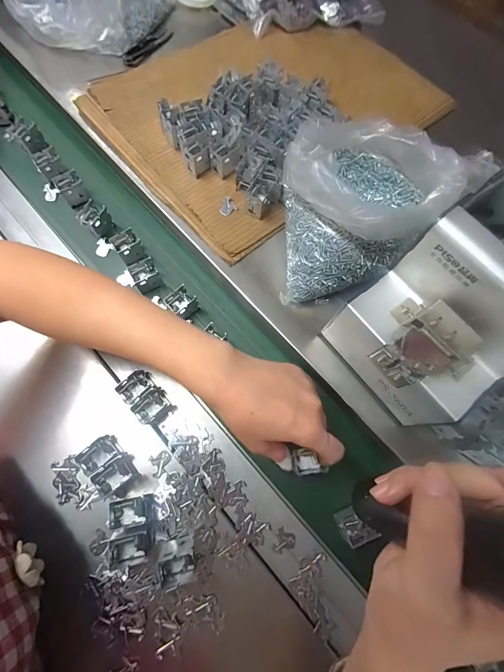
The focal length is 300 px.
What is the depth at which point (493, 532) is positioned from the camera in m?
0.118

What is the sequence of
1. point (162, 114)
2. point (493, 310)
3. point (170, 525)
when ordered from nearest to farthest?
point (493, 310) < point (170, 525) < point (162, 114)

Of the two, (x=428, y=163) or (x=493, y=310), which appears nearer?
(x=493, y=310)

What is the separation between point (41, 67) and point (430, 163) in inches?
22.47

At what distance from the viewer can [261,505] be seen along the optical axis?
0.295 meters

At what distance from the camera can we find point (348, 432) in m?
0.333

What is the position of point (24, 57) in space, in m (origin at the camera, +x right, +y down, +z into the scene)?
(-0.346, -0.423, 0.456)

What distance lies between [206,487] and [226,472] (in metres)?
0.023

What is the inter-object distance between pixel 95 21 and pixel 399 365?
569mm

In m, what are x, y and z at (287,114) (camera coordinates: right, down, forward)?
(0.045, -0.279, 0.381)

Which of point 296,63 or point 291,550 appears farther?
point 296,63

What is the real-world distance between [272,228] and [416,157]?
161 mm

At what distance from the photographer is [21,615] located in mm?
201

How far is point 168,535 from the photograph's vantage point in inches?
10.71

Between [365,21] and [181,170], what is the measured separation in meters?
0.414

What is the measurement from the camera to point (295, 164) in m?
0.282

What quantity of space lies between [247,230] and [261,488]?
281mm

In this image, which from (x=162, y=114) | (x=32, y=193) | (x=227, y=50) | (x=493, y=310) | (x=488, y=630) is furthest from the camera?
(x=227, y=50)

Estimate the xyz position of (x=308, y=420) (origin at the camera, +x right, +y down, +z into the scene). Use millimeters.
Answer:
(46, 69, 247)

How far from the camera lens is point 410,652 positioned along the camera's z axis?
0.149 metres

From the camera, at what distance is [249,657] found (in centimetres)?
39.1

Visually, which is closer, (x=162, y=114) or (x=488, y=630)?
(x=488, y=630)

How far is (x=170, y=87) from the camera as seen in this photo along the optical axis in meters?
0.422
